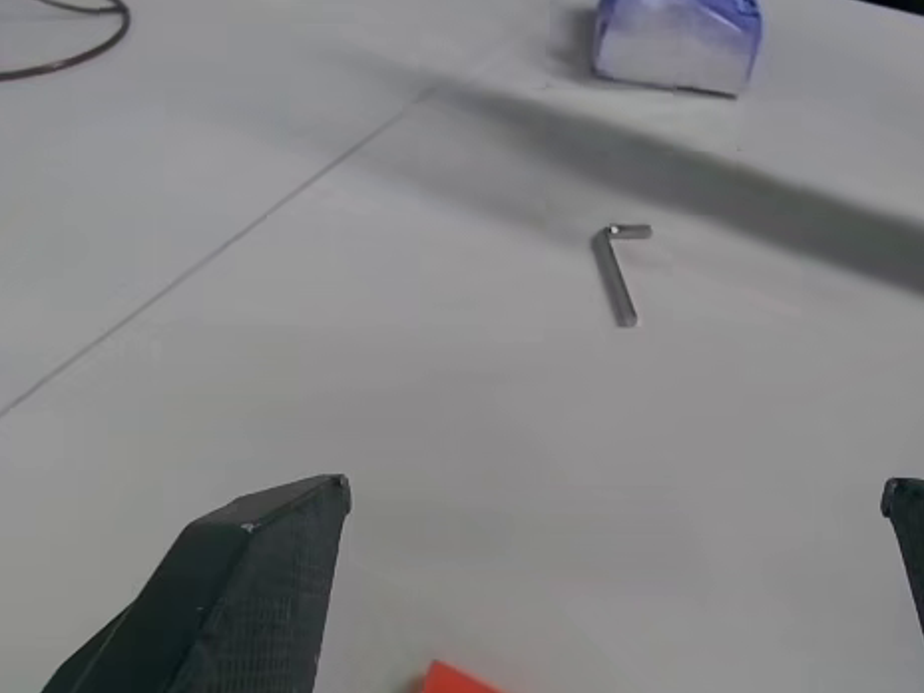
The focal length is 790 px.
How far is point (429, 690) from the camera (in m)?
0.195
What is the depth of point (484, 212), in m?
0.355
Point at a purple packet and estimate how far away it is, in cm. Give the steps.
Location: (676, 20)
Opposite edges: (598, 11), (760, 32)
Apparent size = sqrt((760 - 598)^2 + (32 - 11)^2) = 163 px
Physical size ≈ 9.6 cm
Depth = focal length * physical size / apparent size = 790 * 9.6 / 163 = 46.5 cm
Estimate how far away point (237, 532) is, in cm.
7.4
